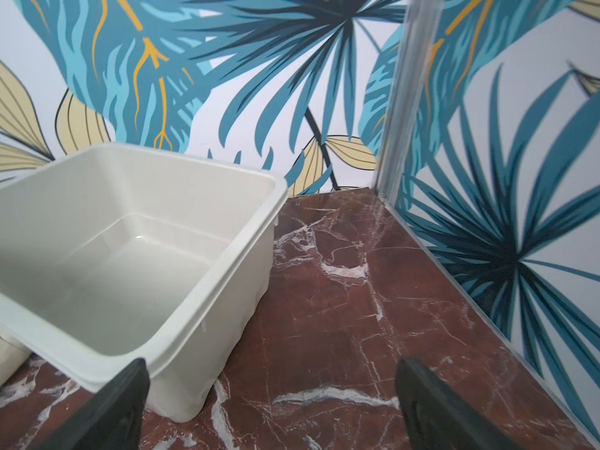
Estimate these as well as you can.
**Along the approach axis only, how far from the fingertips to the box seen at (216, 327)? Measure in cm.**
8.8 cm

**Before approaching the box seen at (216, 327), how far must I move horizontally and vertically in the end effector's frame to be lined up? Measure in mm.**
48 mm left; 74 mm down

